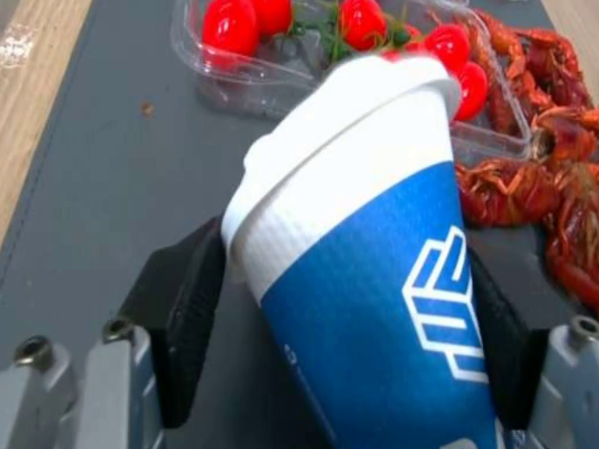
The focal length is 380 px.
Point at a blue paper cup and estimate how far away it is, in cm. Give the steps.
Position in the image: (343, 235)
Endpoints: (256, 298), (468, 266)
Size in the image = √((468 - 256)² + (298 - 266)²) = 214 px
Real size ≈ 5.9 cm
Depth = focal length · real size / size in the image = 380 · 5.9 / 214 = 10.5 cm
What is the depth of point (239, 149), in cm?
19.0
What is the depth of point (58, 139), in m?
0.16
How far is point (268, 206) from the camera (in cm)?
10.2
